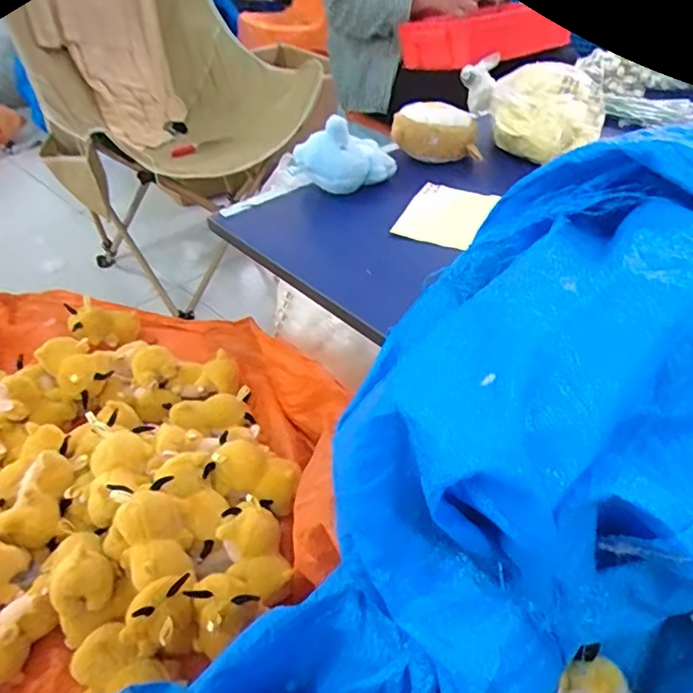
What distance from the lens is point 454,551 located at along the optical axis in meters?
0.396

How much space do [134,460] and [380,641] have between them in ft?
1.685

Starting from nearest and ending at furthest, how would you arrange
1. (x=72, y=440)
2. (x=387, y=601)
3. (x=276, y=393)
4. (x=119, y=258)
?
(x=387, y=601), (x=72, y=440), (x=276, y=393), (x=119, y=258)

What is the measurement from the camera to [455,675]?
352mm

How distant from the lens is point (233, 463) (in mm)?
916

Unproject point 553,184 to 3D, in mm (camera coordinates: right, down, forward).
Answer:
(152, -119, 436)

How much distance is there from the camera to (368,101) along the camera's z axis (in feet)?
5.092

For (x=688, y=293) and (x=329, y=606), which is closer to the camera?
(x=688, y=293)

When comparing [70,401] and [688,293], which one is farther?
[70,401]

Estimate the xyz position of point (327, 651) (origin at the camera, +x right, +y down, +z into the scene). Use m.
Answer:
(-0.018, 0.288, 0.561)

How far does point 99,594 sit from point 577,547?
2.287ft

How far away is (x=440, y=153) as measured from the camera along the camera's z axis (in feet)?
2.331

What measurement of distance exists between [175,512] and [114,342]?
53.3cm

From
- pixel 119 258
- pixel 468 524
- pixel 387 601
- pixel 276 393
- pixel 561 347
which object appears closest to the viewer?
pixel 561 347

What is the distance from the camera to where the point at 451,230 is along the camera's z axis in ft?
2.170

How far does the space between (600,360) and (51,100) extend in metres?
1.456

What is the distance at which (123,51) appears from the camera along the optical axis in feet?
4.901

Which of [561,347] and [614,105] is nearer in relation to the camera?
[561,347]

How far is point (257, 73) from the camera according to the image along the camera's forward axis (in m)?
1.550

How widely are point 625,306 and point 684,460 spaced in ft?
0.301

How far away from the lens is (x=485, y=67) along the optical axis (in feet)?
2.380

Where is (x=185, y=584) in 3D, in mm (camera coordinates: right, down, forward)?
(-206, 305, 762)

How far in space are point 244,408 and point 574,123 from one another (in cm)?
71.4
